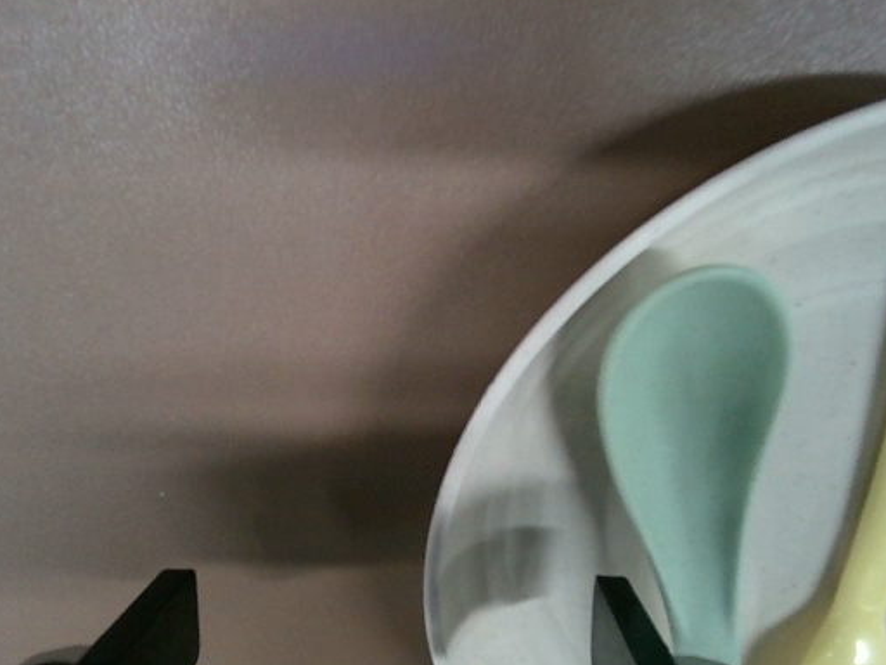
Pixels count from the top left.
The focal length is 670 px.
Prompt: Would cropping away the left half of this picture keep the part of the plate at column 838, row 212 in view?
Response: Yes.

Prompt: To keep the part of the plate at column 838, row 212 in view, which half of the photo should you cover, the left or right?
Response: Left.

